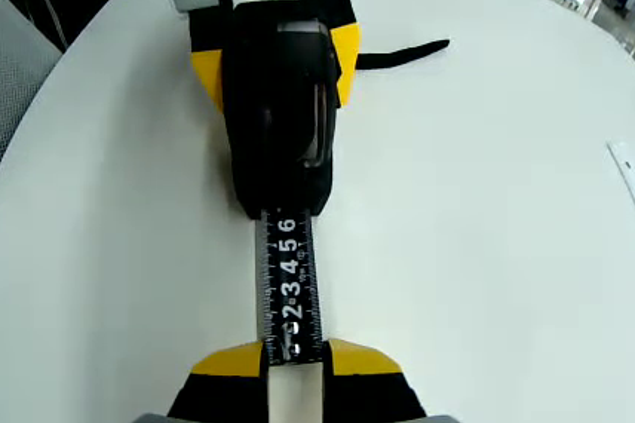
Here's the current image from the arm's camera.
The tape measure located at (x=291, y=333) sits 11.0 centimeters from the camera.
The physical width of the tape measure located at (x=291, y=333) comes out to 2.4 centimeters.
